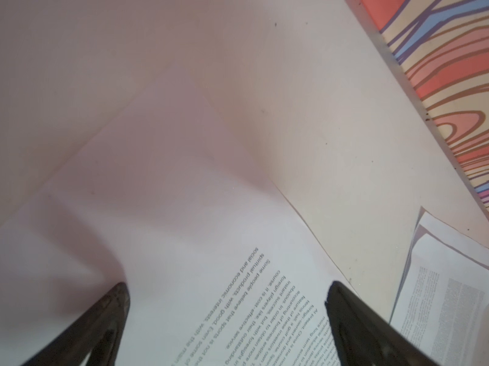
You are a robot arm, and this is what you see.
Up or down, and how much, to bring the fingers in line with the sheet @ column 161, row 211 in the wrist camera picture? -> up 0.029m
How far sideways must you move the gripper to be aligned with the sheet @ column 161, row 211? -> left 0.031m
What distance separates the sheet @ column 161, row 211 from the camera? -> 0.102m
